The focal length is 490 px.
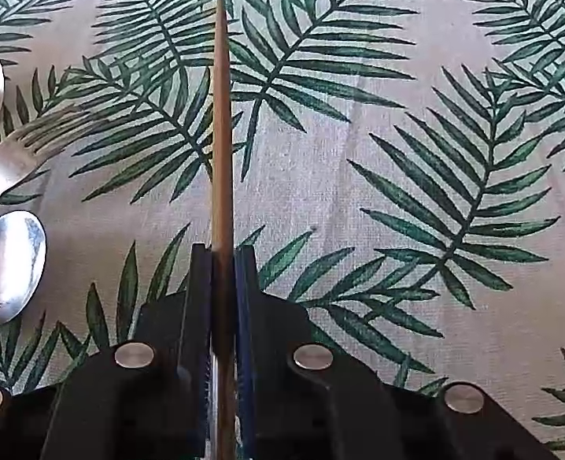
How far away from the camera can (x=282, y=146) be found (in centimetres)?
18.8

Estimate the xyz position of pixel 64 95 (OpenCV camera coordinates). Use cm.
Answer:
(-10.5, -6.3, 21.1)

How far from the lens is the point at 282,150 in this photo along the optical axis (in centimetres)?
18.7

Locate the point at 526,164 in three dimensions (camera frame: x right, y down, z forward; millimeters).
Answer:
(98, -22, 176)

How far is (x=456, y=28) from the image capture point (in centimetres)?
21.5

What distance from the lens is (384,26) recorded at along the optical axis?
0.717ft

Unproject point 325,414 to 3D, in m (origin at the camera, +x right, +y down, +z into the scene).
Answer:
(0.008, 0.031, 0.077)

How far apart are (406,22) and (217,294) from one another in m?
0.175

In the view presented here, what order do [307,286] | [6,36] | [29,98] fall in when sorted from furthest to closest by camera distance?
[6,36], [29,98], [307,286]

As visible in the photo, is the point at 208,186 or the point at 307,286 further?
the point at 208,186

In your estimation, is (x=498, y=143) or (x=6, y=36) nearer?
(x=498, y=143)

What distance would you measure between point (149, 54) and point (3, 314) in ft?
0.466

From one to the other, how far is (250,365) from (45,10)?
265 millimetres

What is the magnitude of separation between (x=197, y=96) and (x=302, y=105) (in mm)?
47

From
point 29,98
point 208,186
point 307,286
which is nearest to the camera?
point 307,286

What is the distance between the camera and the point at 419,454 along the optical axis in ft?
0.250

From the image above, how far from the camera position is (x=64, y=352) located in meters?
0.152

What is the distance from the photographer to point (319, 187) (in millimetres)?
178

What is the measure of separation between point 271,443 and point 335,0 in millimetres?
219

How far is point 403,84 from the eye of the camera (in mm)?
200

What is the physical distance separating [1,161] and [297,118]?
4.85 inches

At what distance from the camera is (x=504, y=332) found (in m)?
0.147

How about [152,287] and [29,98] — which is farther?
[29,98]
